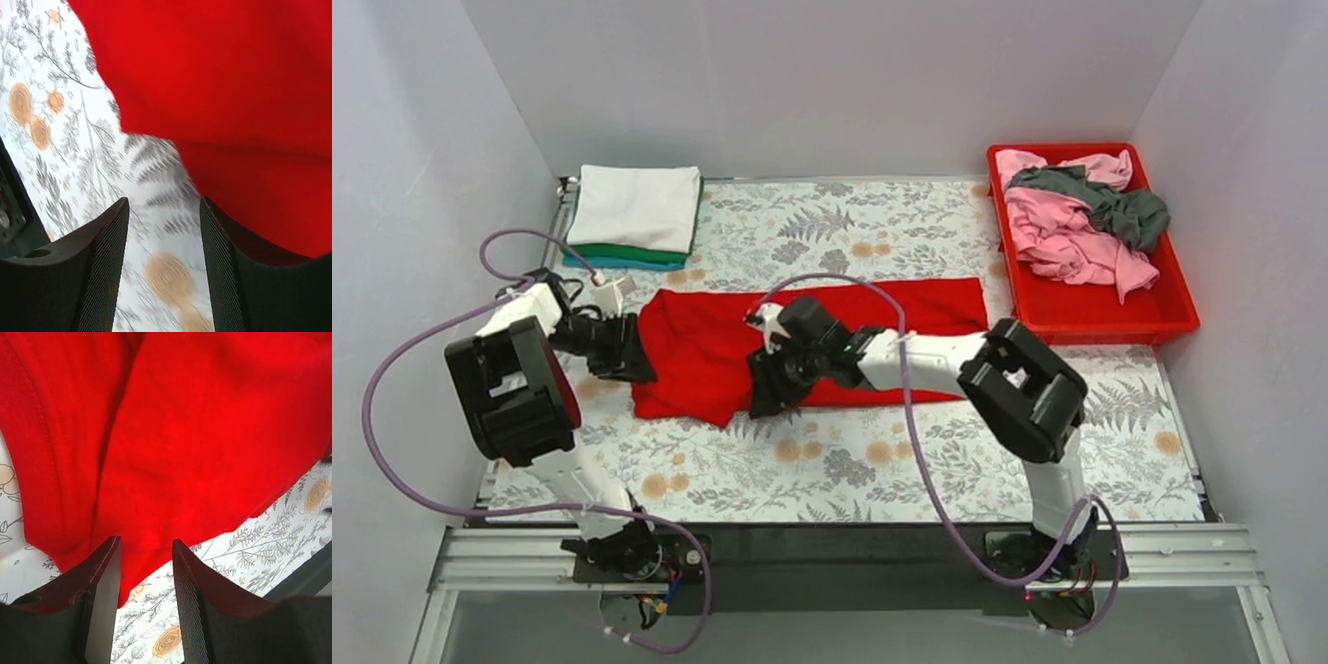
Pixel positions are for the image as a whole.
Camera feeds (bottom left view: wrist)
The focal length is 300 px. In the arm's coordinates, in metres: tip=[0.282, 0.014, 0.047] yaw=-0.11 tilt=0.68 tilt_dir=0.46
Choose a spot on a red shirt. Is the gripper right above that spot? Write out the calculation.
Red shirt: pixel (215, 436)
Going straight down, the gripper lands at: (120, 522)
Gap right in the image ≈ 0.063 m
Gap up in the image ≈ 0.039 m
Image right, in the arm's axes = (cos(yaw), sin(yaw)) = (cos(-0.11), sin(-0.11)) = (0.994, -0.110)
Image up, in the arm's axes = (-sin(yaw), cos(yaw)) = (0.110, 0.994)
Move = gap right × image right + gap up × image up = 0.063 × (0.994, -0.110) + 0.039 × (0.110, 0.994) = (0.067, 0.032) m
Goal = tip + move = (0.282, 0.014) + (0.067, 0.032) = (0.349, 0.046) m
Length of the move = √(0.067² + 0.032²) = 0.074 m
Lined up (within 0.02 m)? 0.074 ≥ 0.02, so no
